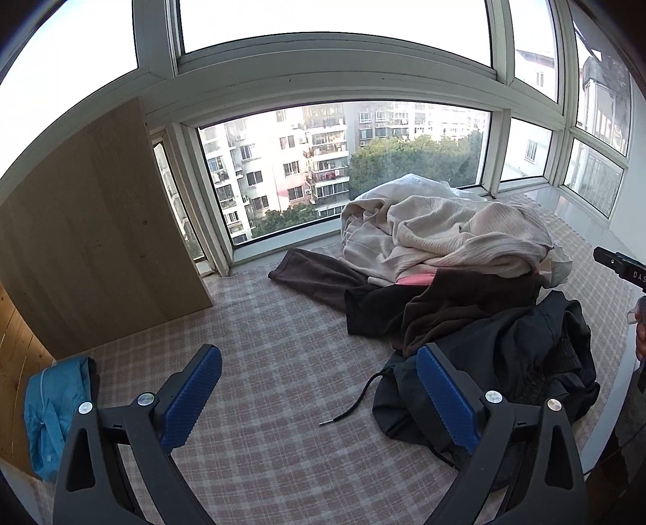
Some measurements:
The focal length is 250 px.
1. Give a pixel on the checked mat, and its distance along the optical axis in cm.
(263, 331), 38 cm
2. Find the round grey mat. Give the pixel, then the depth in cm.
I can't find the round grey mat in this picture.
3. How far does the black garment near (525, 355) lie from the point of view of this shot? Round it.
About 20 cm.
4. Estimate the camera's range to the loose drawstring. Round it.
Around 28 cm.
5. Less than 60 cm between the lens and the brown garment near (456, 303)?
Yes
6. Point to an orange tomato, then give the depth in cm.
This photo doesn't show any orange tomato.
